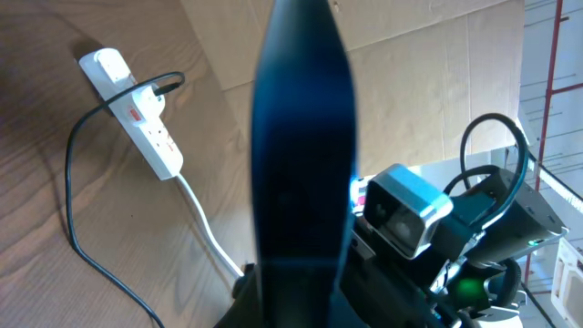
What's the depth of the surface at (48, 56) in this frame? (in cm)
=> Depth: 34.6 centimeters.
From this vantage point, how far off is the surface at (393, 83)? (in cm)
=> 81.9 centimeters from the camera.
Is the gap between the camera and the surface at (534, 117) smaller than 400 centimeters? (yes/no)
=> yes
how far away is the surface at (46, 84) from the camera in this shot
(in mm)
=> 334 millimeters.
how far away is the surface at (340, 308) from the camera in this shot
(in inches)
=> Estimated at 2.4 inches.
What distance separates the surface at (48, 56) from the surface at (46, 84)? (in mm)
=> I get 39 millimeters.
